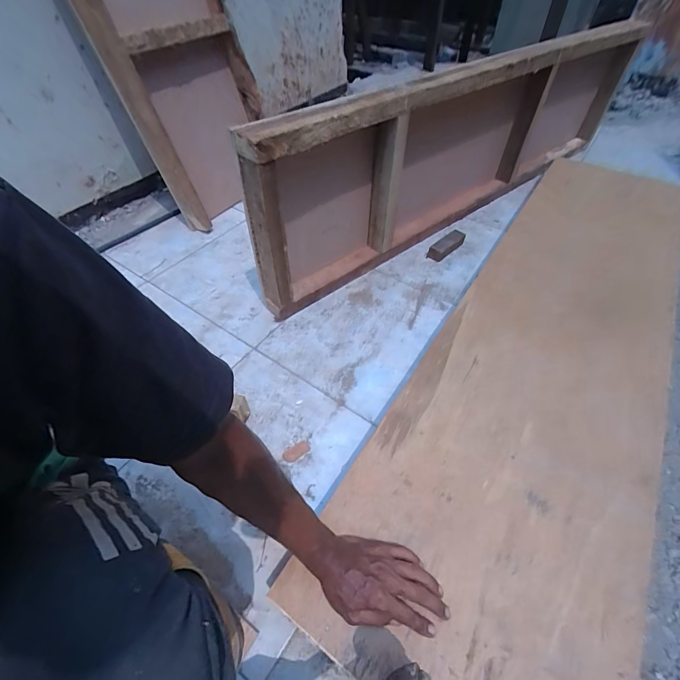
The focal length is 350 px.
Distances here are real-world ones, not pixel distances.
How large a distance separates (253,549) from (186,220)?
1023mm

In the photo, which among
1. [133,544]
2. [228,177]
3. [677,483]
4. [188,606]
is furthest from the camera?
[228,177]

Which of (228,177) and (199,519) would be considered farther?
(228,177)

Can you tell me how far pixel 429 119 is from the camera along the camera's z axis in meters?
0.787

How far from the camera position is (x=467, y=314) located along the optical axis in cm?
74.7

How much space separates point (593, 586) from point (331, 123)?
795 mm

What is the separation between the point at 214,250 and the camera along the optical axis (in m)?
1.067

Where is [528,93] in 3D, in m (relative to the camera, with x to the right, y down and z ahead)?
(0.521, -0.683, 0.969)

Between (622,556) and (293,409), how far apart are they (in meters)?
0.547

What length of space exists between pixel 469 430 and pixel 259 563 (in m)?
0.399

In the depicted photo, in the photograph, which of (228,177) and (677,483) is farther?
(228,177)

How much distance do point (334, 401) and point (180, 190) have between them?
783 millimetres

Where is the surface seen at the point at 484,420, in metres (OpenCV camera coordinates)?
(0.254, 0.141, 0.614)

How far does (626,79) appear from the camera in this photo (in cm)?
192.4

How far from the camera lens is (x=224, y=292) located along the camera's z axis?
36.74 inches

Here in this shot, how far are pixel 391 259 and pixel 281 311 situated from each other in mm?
374

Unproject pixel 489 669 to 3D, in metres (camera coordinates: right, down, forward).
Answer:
(0.173, 0.383, 0.406)

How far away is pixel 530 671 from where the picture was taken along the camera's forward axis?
15.90 inches

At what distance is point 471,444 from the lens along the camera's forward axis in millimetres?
582

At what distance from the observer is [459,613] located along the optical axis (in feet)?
1.447

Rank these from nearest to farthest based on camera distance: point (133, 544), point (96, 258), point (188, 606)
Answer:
1. point (96, 258)
2. point (188, 606)
3. point (133, 544)

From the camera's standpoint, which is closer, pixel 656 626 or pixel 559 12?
pixel 656 626

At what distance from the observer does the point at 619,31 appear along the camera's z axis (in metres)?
1.099
